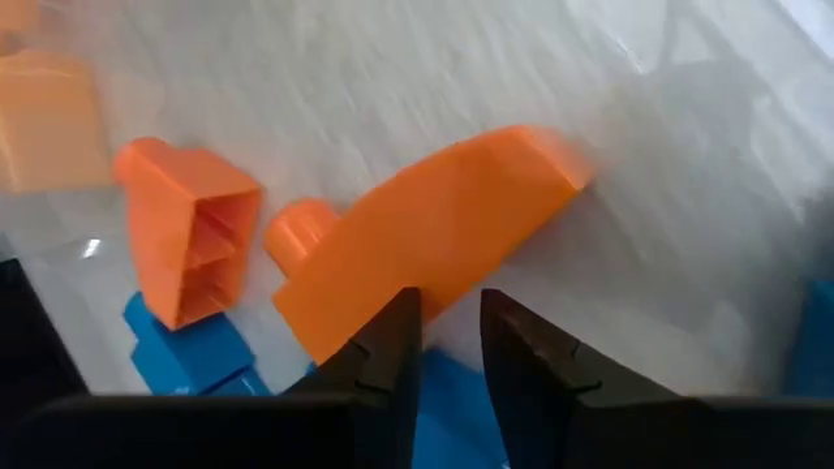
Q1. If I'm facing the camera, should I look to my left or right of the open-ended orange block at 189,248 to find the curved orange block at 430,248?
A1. left

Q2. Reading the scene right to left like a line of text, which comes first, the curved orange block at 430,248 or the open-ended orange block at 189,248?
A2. the curved orange block

